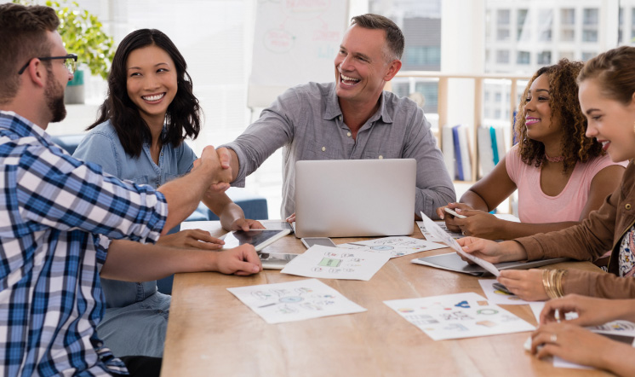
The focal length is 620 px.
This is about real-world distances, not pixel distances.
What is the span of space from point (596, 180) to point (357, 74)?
94cm

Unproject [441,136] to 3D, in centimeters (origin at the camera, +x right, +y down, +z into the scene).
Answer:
(78, -33, 394)

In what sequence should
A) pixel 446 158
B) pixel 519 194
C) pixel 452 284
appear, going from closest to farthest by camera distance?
pixel 452 284 → pixel 519 194 → pixel 446 158

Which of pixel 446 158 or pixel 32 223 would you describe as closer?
pixel 32 223

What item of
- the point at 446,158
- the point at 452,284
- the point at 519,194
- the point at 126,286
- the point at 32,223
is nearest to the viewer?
the point at 32,223

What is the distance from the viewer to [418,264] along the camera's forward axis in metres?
1.59

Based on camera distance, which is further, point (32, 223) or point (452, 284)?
point (452, 284)

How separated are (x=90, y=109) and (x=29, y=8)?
2877 millimetres

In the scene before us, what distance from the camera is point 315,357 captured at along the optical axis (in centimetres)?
103

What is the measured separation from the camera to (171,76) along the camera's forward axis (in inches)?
84.9

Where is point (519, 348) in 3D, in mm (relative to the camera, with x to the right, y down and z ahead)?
(347, 274, 1067)

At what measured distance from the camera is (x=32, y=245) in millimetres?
1188

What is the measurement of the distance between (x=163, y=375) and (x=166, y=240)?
0.80 meters

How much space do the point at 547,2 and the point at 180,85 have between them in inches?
126

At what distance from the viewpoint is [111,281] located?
183 cm

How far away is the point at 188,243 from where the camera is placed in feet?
5.61

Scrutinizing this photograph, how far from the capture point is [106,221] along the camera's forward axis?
120 centimetres

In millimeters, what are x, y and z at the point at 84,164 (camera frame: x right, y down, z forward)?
(-446, -46, 1189)

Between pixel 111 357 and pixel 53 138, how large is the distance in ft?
7.91

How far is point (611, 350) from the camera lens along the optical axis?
97 cm

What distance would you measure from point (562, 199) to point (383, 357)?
132 cm

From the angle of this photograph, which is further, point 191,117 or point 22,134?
point 191,117

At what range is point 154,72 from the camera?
2.11m
